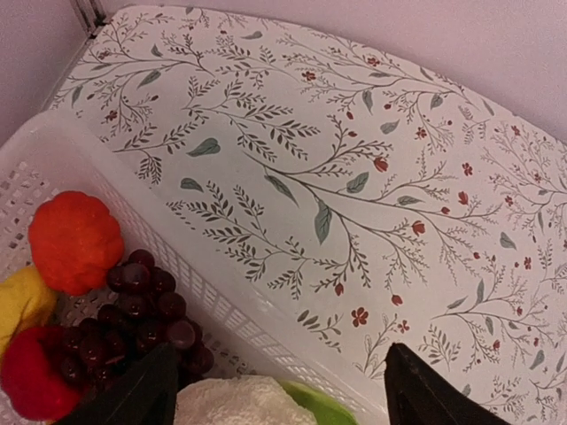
gap fingertips the basket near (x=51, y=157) (cm): 20.6
gap fingertips the cauliflower (cm): 9.3
gap fingertips the red fruit near (x=34, y=345) (cm): 18.7
gap fingertips the orange pumpkin (cm): 16.9
